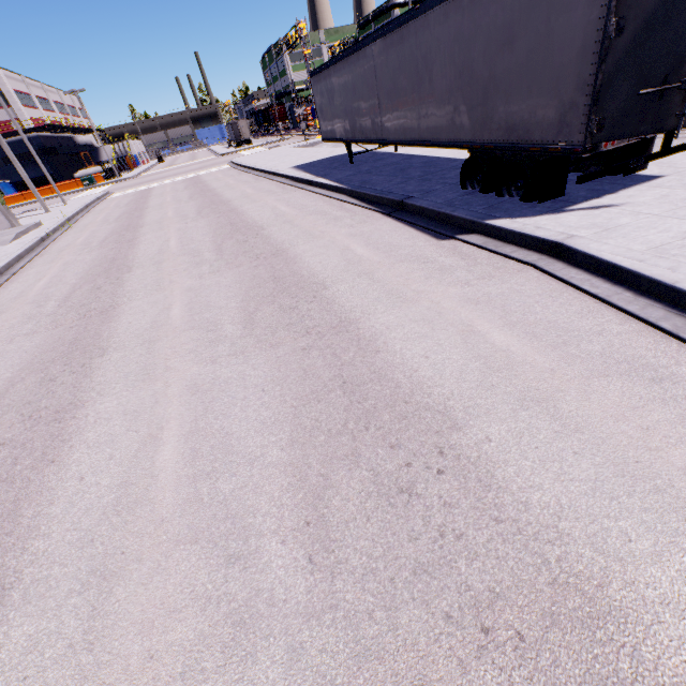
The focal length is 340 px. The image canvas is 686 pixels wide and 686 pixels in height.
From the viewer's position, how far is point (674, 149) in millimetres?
6008

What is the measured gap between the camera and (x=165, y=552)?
2604 mm

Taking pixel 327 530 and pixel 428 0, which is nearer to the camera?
pixel 327 530

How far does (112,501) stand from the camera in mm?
3098

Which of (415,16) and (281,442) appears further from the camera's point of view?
(415,16)

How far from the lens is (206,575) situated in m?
2.41

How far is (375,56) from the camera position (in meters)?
10.1

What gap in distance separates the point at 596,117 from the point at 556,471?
546 cm

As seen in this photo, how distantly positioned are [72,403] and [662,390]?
6502mm

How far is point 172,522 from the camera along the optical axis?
280 centimetres

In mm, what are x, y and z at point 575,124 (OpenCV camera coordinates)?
(3597, -3381, 5316)

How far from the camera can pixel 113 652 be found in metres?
2.14

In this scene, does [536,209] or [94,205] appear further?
[94,205]

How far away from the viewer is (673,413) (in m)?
2.72

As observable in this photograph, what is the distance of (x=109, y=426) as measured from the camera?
13.1 feet

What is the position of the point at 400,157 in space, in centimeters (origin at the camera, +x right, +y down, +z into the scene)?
(240, -779, 1438)

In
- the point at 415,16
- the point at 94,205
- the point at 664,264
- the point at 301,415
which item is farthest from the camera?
the point at 94,205

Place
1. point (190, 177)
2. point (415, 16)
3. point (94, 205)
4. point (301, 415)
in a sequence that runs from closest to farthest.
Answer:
point (301, 415) → point (415, 16) → point (94, 205) → point (190, 177)

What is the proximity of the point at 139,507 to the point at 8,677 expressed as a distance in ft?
3.67

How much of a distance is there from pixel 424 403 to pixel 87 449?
3.64 m

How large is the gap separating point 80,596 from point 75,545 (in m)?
0.49

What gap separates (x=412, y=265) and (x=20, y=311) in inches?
360

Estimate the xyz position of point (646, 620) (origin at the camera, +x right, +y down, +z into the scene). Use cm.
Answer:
(159, 145, 179)
